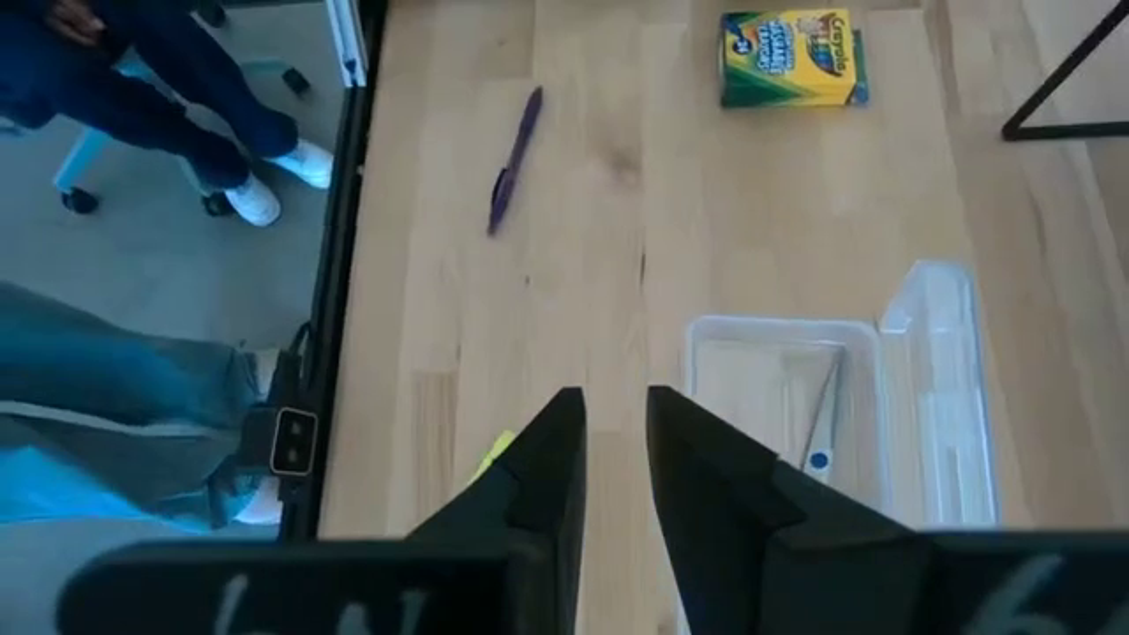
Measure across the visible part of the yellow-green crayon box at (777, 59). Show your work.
True span ≈ 10.8 cm
Endpoints: (718, 62), (859, 56)
Span in the image = √((859 - 718)² + (62 - 56)²) = 141 px
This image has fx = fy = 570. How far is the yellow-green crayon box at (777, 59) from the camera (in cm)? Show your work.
Depth = focal length × true span / span in the image = 570 × 10.8 / 141 = 43.7 cm
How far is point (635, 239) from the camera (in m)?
0.45
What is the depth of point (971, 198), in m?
0.43
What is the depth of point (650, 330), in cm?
42.7
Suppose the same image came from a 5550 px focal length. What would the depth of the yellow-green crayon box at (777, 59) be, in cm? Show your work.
Depth = focal length × true span / span in the image = 5550 × 10.8 / 141 = 425.1 cm
